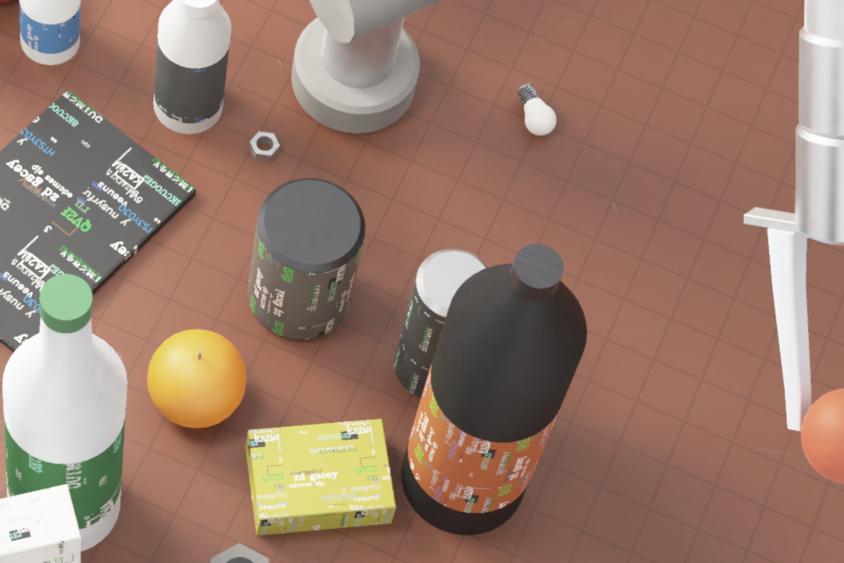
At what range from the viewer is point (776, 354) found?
1.825 metres

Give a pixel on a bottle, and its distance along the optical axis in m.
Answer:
(493, 392), 1.530 m

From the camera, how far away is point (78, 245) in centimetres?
178.1

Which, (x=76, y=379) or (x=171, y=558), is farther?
(x=171, y=558)

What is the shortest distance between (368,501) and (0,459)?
0.254 meters

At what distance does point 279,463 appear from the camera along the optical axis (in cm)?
170.0

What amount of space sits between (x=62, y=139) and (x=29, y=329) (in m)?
0.157

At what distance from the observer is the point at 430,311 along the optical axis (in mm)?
1660

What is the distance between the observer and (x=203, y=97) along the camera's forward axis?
71.14 inches

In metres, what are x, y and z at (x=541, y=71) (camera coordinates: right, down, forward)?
(0.091, -0.161, 1.915)

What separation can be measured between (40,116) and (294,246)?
25.7 cm

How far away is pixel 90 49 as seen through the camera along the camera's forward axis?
1872 mm

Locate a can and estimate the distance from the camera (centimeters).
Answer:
[305,258], 168.6 centimeters

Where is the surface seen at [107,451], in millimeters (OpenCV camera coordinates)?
(-197, 107, 1564)

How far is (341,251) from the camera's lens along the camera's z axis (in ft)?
5.552

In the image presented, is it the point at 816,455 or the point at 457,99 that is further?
the point at 457,99

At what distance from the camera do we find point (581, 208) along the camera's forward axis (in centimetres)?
186.2

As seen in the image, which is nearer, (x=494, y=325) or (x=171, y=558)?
(x=494, y=325)

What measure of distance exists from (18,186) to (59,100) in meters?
0.079
